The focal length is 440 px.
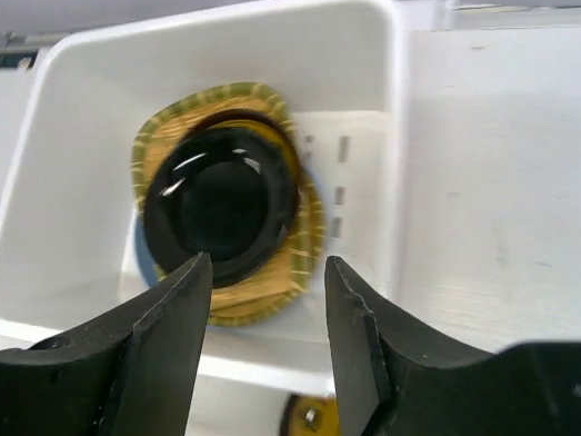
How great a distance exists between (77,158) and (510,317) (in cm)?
43.9

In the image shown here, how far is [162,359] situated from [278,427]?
0.366m

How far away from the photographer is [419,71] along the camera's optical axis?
1.509 ft

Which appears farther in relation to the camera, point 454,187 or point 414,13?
point 414,13

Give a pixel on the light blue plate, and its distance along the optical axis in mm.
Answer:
(140, 261), 440 mm

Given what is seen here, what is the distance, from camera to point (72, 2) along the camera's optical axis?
0.633 m

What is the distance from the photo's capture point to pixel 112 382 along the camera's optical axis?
63 mm

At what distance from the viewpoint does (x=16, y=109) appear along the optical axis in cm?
68.2

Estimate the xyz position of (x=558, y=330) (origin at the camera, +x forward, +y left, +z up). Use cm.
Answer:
(35.5, -21.9, -9.2)

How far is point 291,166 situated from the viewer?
1.249 feet

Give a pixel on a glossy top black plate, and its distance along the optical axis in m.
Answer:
(222, 205), 0.387 m

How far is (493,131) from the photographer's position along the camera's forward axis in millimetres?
416

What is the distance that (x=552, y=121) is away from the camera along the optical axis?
39.9 centimetres

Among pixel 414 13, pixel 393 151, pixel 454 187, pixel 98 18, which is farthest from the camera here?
pixel 98 18

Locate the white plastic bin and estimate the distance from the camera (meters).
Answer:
(397,110), 0.274 meters

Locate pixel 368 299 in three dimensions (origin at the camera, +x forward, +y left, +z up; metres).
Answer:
(0.104, -0.018, -0.019)

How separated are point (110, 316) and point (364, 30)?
0.994 feet

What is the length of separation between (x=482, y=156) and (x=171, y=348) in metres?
0.390

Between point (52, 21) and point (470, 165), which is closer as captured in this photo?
point (470, 165)

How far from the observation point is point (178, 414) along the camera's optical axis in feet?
0.338
